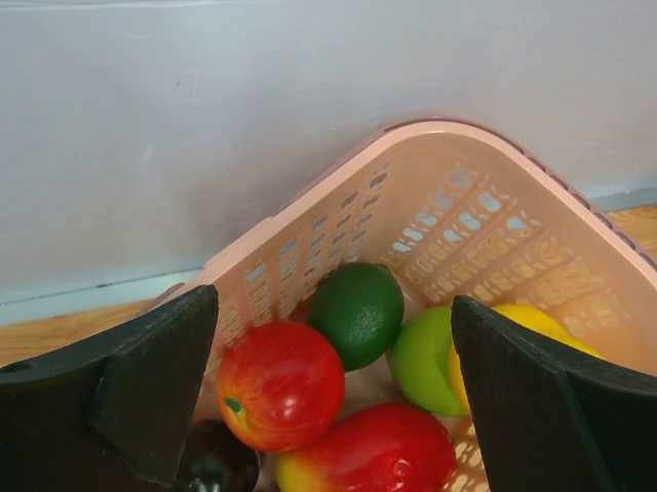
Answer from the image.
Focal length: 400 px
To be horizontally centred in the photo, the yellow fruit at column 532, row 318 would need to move left.
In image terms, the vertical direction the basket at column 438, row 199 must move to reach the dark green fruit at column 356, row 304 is down.
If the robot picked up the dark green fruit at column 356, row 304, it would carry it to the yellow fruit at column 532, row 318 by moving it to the right in the frame.
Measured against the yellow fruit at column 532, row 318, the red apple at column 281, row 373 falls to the left in the image.
